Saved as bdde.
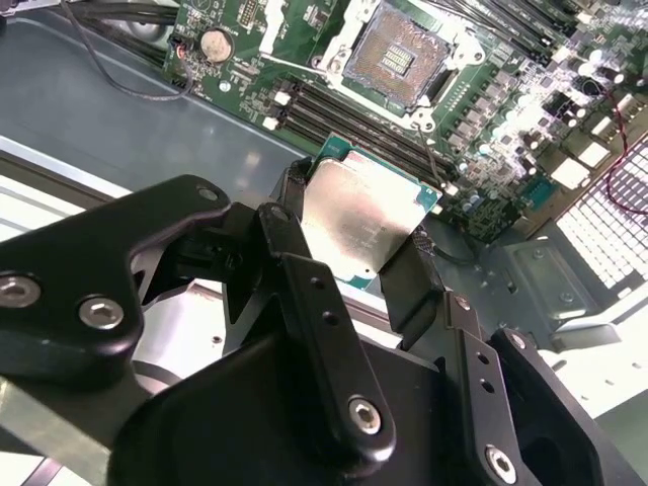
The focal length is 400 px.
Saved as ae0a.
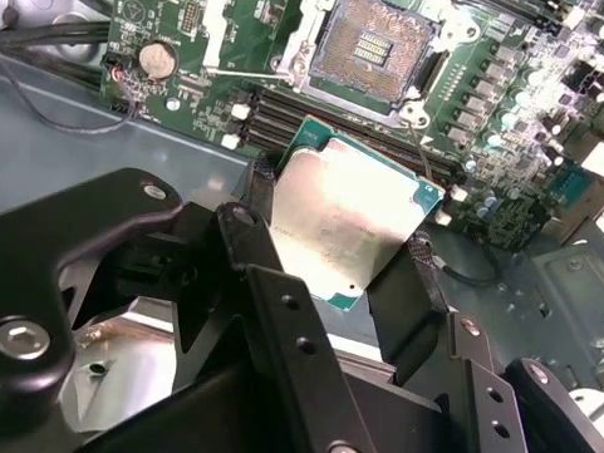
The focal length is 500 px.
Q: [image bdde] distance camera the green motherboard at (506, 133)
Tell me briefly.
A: 0.302 metres or so.
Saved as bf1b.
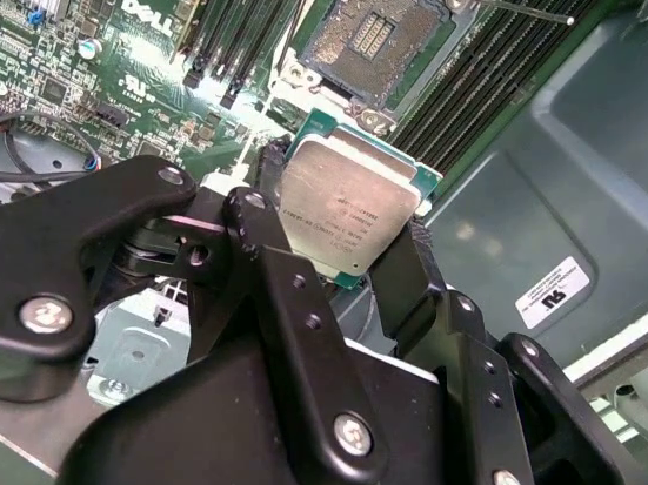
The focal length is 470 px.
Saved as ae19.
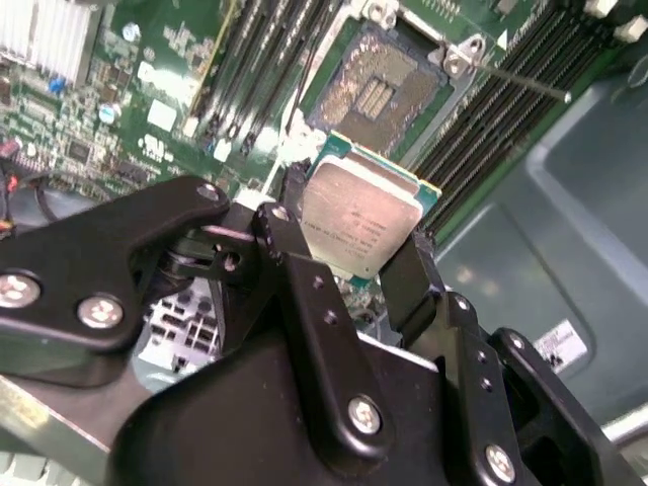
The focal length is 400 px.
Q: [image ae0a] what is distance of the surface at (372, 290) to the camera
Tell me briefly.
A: About 0.158 metres.
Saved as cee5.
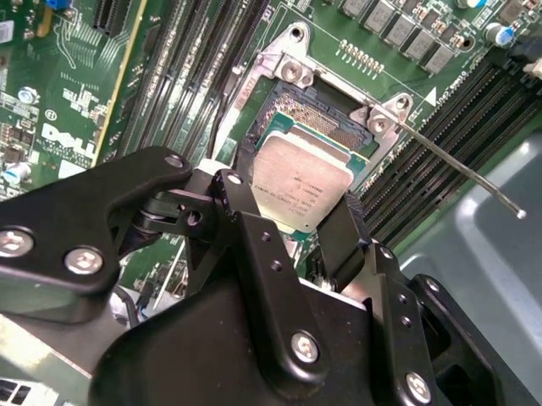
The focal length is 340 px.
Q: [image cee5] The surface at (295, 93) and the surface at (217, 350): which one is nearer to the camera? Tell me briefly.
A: It's the surface at (217, 350).
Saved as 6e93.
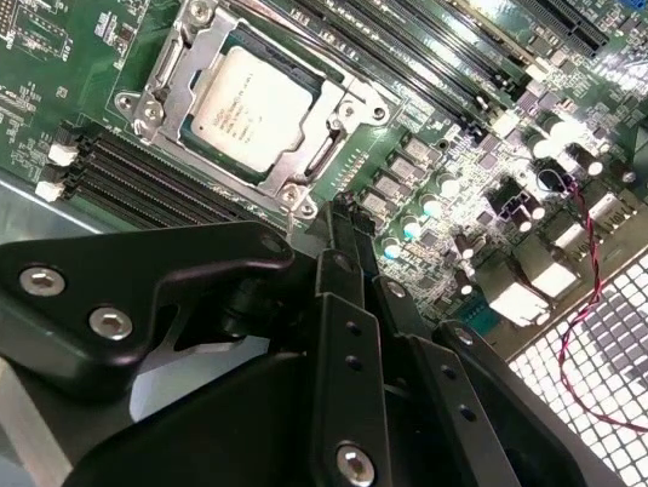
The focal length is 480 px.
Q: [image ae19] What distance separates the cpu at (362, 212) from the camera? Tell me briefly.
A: Somewhere near 0.146 metres.
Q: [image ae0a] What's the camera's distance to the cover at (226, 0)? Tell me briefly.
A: Approximately 0.275 metres.
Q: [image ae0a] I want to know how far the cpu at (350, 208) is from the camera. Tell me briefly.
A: 0.146 metres or so.
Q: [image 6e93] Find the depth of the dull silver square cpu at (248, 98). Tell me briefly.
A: Looks like 0.197 metres.
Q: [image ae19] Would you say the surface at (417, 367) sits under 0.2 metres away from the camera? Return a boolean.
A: True
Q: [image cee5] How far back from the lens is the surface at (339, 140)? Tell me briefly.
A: 0.159 metres.
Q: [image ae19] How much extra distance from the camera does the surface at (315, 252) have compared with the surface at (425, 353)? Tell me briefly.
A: The surface at (315, 252) sits 0.044 metres further back.
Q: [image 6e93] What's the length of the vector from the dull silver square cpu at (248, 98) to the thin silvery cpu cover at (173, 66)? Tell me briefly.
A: 0.032 metres
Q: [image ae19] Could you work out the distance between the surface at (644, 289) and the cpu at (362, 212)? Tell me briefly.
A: ~0.103 metres
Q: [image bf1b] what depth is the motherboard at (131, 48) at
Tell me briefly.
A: About 0.232 metres from the camera.
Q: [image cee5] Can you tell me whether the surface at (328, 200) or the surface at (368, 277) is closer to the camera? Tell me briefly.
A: the surface at (368, 277)
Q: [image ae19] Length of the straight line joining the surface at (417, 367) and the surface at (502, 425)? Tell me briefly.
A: About 0.021 metres.
